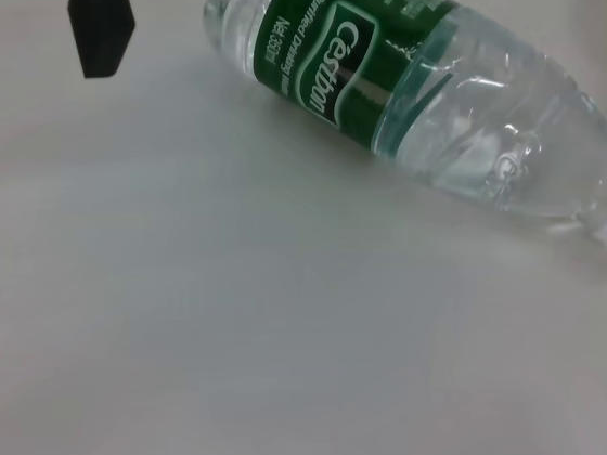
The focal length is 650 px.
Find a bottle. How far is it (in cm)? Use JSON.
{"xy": [426, 81], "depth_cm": 21.4}
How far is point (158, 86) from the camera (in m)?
0.28
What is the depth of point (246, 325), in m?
0.23
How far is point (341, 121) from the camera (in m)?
0.23
